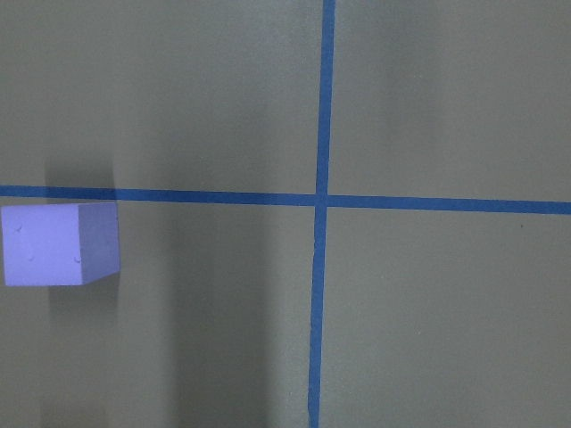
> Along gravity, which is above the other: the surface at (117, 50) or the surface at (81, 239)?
the surface at (81, 239)
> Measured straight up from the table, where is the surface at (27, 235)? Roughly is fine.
approx. 6 centimeters
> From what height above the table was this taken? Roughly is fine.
approx. 35 centimeters
